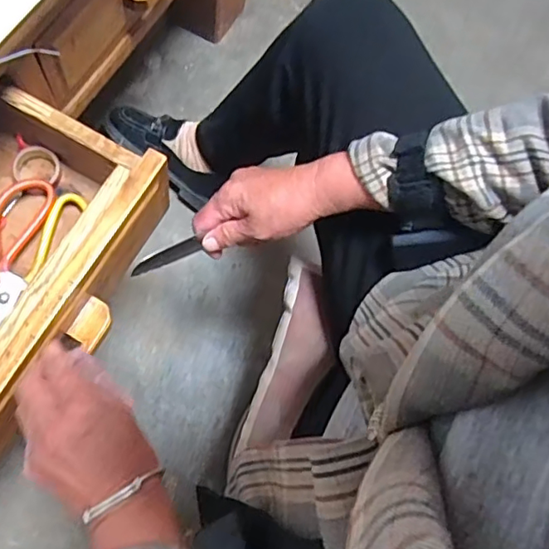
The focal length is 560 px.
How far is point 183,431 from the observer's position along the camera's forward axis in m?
0.836

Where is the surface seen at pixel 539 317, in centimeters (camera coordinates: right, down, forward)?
(7.1, 1.1, 16.3)

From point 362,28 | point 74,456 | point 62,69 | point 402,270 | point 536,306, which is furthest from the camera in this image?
point 62,69

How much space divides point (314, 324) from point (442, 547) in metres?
0.434

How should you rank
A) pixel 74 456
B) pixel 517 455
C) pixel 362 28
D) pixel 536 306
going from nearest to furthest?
pixel 536 306 → pixel 517 455 → pixel 74 456 → pixel 362 28

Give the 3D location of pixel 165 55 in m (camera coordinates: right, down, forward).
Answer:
(-0.213, -0.427, 1.035)

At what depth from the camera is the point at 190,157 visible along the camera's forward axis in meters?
0.857

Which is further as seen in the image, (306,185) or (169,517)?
(306,185)

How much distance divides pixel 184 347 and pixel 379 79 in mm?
517

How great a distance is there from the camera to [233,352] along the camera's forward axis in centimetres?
88.5

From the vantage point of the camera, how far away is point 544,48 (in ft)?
3.907

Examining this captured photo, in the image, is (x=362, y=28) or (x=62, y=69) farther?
(x=62, y=69)

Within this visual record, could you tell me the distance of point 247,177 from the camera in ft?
1.570

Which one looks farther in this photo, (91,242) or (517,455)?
(91,242)

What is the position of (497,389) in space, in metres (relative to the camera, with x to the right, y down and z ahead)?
(0.067, 0.034, 0.186)

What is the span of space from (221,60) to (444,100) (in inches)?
24.77

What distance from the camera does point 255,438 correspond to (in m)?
0.523

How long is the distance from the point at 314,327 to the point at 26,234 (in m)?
0.315

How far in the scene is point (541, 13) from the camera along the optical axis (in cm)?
128.3

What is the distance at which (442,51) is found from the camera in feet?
3.746

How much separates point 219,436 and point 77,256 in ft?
1.485

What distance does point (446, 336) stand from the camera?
0.188 metres

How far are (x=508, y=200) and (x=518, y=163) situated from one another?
1.05 inches
